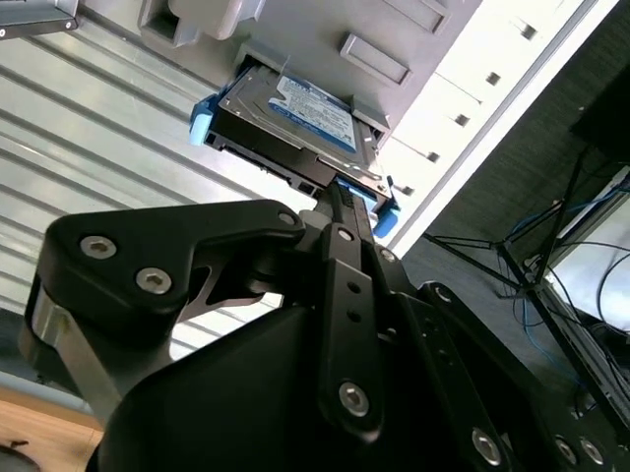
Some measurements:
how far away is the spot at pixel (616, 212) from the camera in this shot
113.9 cm
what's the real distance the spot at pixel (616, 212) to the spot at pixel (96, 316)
142.2 cm
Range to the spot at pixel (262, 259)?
10.7 cm
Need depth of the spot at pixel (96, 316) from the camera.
7.0 cm
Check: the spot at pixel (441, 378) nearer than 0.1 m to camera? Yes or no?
yes
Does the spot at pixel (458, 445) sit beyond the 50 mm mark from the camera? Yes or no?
yes
